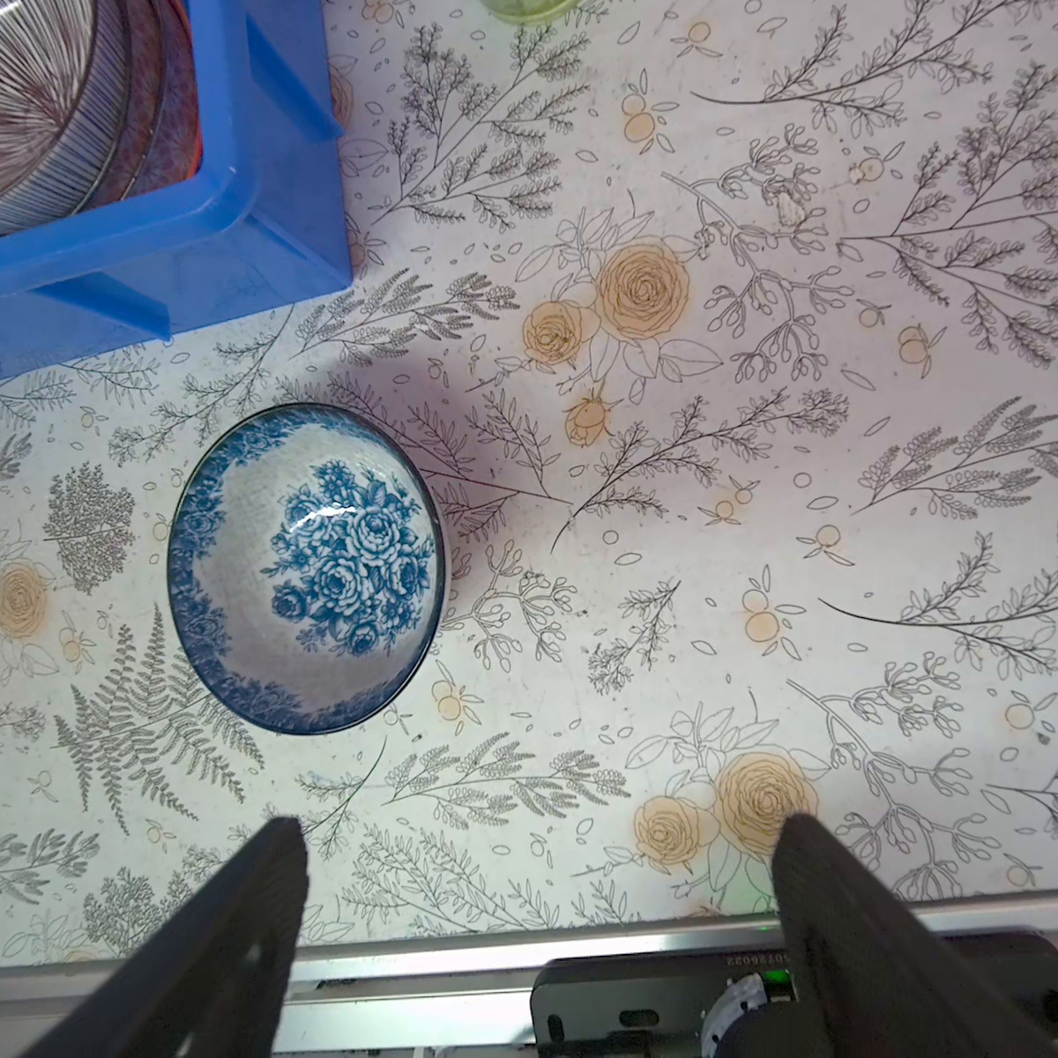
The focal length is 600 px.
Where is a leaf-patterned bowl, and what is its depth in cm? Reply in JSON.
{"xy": [307, 545], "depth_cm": 27.2}
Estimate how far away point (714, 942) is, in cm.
23.5
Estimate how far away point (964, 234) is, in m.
0.23
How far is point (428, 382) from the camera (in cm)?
27.4
